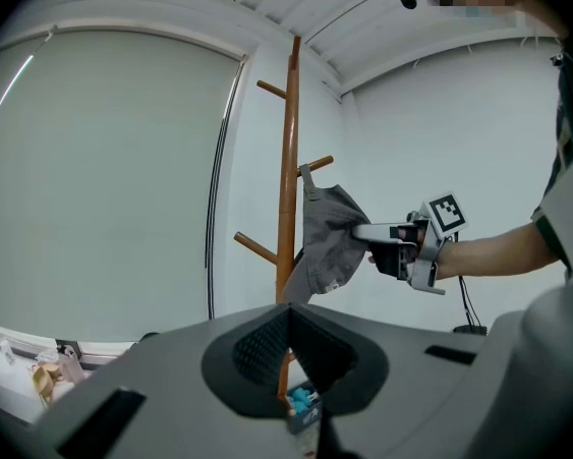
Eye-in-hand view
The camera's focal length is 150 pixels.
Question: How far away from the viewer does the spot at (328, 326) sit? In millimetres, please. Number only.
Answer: 72

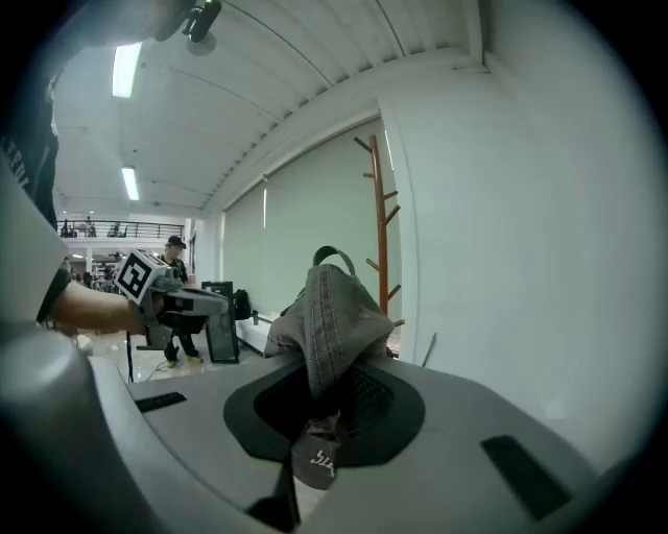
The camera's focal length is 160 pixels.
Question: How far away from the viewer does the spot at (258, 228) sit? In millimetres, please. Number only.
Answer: 1992

